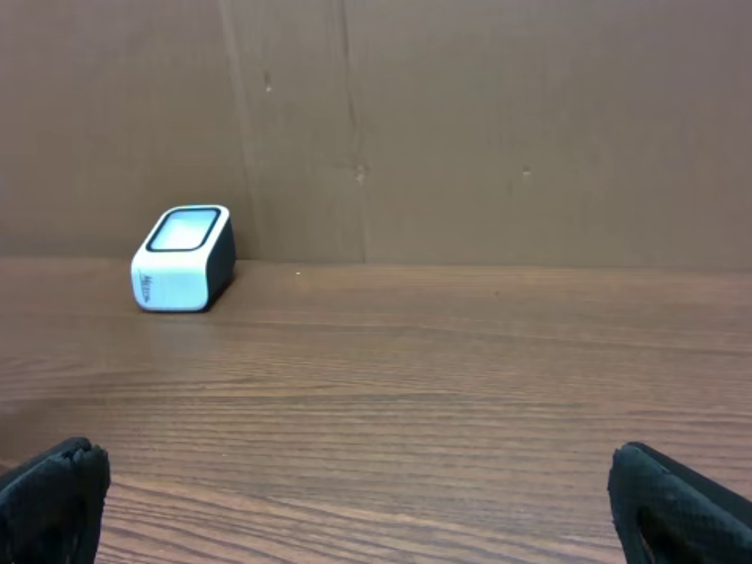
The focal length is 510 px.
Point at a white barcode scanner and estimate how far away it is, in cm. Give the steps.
Position in the image: (187, 256)
Edge pixels: (133, 258), (234, 258)
Size in the image = 234 - 133 = 101 px
Actual size: about 11.1 cm
Depth = focal length * actual size / size in the image = 510 * 11.1 / 101 = 56.0 cm
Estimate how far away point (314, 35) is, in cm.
55.7
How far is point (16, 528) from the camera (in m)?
0.072
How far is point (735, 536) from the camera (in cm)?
6.4
